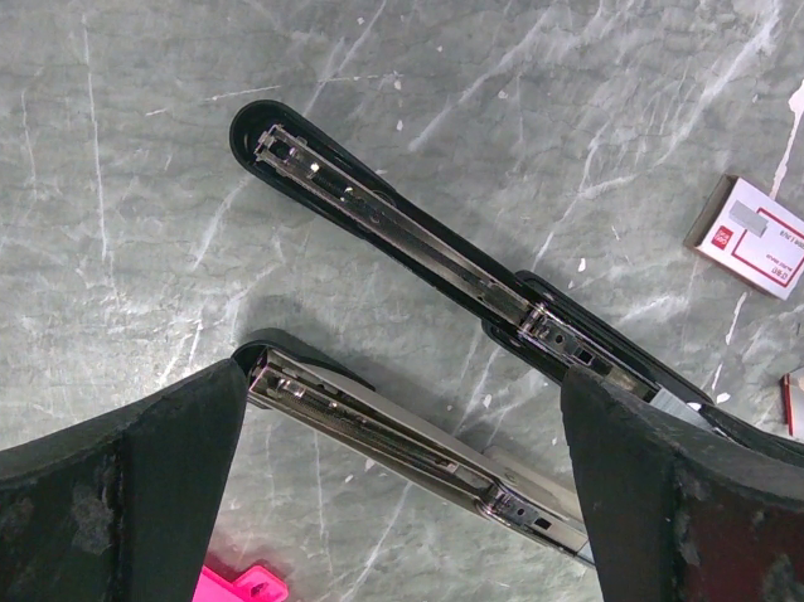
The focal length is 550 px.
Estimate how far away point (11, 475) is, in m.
0.071
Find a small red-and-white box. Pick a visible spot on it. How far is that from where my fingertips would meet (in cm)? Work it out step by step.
Where the fingertips would meet: pixel (400, 369), depth ≈ 14.9 cm
Small red-and-white box: pixel (749, 233), depth ≈ 26.9 cm
Ahead = object depth - fingertip depth = 26.9 - 14.9 = 12.0 cm
Right of the fingertips ≈ 16.8 cm
Down from the fingertips ≈ -5.3 cm
Straight-line distance = sqrt(ahead^2 + right^2 + down^2) = sqrt(12.0^2 + 16.8^2 + (-5.3)^2) = 21.3 cm
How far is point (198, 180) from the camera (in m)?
0.217
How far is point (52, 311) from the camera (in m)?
0.220
